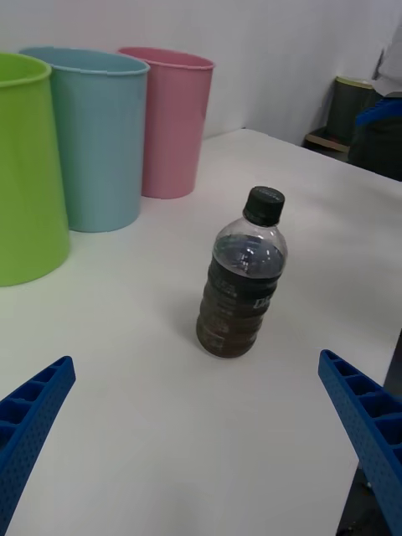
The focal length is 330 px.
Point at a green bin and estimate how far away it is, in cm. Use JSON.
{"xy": [33, 229], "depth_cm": 37.3}
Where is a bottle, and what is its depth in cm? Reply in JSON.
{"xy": [244, 269], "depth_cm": 28.0}
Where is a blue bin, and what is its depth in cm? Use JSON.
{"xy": [100, 112], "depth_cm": 39.9}
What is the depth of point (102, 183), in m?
0.46
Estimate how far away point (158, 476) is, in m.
0.26
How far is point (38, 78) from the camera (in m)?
0.30
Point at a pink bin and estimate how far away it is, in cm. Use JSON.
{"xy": [177, 94], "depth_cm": 50.6}
